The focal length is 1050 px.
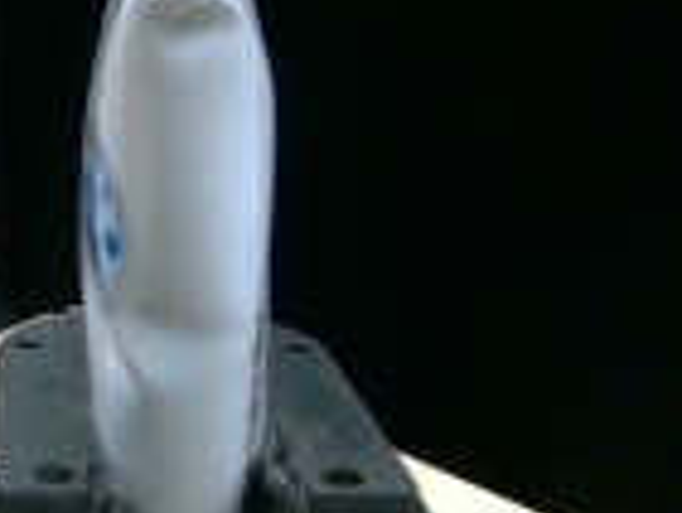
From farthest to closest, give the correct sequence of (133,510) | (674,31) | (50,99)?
(50,99) > (674,31) > (133,510)

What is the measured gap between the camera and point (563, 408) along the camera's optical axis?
45.98 inches

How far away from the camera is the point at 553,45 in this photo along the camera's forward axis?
1092 millimetres

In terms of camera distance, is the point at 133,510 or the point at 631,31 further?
the point at 631,31

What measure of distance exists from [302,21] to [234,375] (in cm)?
114.3

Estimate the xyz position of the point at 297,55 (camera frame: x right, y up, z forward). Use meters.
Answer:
(-0.053, 0.221, 1.204)

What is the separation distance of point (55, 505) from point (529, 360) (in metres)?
1.118

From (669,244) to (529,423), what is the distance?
23.6 cm

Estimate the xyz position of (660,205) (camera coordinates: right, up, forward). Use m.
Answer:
(0.283, 0.044, 1.083)

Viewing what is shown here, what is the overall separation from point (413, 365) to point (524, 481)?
0.169m

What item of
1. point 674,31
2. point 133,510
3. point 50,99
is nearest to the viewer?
point 133,510

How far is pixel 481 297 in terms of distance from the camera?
117.6 centimetres

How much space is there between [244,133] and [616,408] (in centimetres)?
111.3

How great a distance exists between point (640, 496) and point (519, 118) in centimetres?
40.0

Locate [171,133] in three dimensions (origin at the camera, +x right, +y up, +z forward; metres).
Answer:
(-0.012, 0.009, 0.074)

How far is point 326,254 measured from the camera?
124.4cm

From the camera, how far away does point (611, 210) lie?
1101mm

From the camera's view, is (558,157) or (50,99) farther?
(50,99)

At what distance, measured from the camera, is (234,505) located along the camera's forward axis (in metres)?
0.083

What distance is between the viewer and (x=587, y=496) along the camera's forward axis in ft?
3.869

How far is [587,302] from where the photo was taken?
1131mm

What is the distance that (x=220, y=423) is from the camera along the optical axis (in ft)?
0.265

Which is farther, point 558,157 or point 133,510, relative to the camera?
point 558,157
